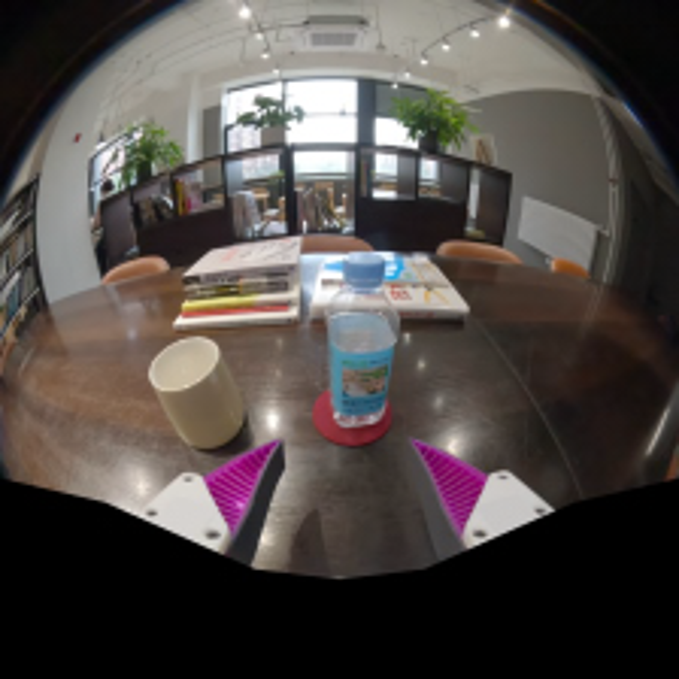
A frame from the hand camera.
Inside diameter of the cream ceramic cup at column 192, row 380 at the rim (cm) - 8 centimeters
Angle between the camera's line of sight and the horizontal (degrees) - 36 deg
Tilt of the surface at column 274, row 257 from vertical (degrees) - 88 deg
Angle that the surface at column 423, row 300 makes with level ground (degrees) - 4 deg
